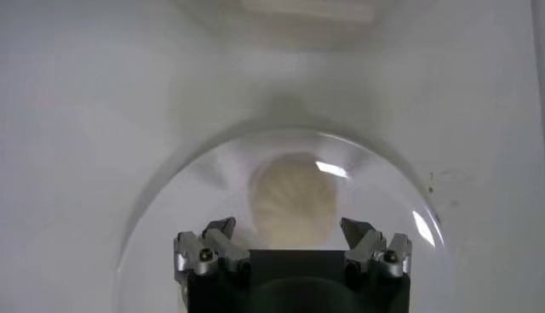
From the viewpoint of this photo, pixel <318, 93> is 0.273 meters away.
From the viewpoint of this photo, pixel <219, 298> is 0.126 meters away.
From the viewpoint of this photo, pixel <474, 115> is 0.294 meters away.
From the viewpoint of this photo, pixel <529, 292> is 0.293 meters away.
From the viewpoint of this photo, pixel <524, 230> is 0.294 meters away.
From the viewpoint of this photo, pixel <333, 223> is 0.264 meters away.
